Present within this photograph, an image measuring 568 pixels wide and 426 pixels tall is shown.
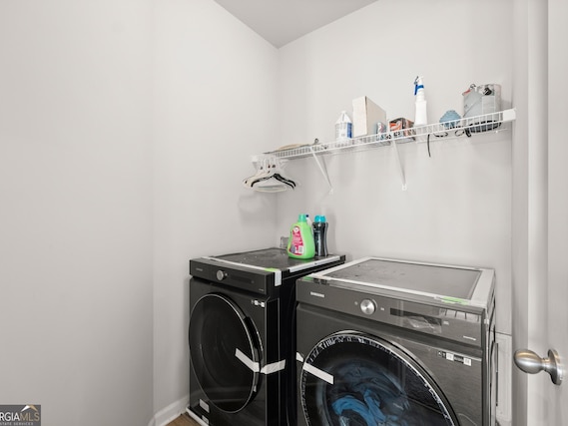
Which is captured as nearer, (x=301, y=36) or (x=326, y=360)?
(x=326, y=360)

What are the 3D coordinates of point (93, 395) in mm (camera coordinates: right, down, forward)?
(-940, 905, 1374)

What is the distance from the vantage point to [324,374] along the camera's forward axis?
1.18m

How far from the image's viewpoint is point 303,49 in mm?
2385

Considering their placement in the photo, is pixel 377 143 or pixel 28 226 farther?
pixel 377 143

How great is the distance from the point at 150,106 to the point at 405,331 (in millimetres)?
1822

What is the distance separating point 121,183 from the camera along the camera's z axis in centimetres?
150

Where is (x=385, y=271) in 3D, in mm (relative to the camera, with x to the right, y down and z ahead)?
(570, 328, 1463)

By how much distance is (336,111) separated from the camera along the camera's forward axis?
7.05 feet

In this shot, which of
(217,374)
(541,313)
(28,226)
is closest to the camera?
(541,313)

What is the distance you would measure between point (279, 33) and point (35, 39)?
5.83 ft

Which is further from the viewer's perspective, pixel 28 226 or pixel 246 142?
pixel 246 142

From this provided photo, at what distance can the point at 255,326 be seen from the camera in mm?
1388

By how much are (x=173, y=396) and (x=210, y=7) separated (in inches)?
108

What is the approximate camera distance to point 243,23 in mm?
2266

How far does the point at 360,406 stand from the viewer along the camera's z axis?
3.54 feet

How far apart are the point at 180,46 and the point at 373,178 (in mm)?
1625

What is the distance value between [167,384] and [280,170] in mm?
1793

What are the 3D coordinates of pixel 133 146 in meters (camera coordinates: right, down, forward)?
(-0.85, -0.38, 1.57)

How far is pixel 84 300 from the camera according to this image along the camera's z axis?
4.42ft

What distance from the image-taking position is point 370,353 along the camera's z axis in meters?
1.05

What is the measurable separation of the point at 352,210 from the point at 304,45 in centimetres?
155

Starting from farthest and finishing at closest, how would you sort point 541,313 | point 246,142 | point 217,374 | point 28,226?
point 246,142
point 217,374
point 28,226
point 541,313
